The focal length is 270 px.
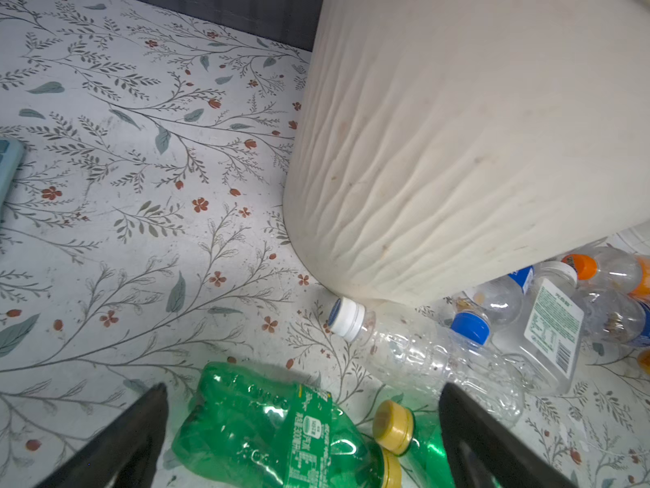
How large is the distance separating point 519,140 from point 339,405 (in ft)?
0.721

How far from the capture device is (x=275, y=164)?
13.21 inches

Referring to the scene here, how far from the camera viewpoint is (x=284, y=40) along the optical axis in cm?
49.0

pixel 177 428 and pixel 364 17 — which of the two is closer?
pixel 364 17

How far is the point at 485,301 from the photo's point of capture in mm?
303

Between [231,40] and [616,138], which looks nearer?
[616,138]

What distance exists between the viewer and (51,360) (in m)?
0.180

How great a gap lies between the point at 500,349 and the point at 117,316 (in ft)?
1.178

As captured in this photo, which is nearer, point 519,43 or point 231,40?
point 519,43

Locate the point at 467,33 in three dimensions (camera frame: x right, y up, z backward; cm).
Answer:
(4.7, 6.6, -9.7)

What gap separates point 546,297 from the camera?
0.325 metres

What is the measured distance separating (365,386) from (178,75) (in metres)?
0.411

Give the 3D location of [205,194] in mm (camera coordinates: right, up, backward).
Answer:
(-128, 49, -281)

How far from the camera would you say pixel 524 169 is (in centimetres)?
11.7

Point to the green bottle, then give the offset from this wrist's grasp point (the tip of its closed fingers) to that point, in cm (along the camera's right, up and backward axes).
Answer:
[270, 426], offset (-2.8, -6.4, -8.8)

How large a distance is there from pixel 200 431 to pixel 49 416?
11.1cm

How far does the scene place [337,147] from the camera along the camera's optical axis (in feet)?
0.554

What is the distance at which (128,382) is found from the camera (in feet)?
0.627
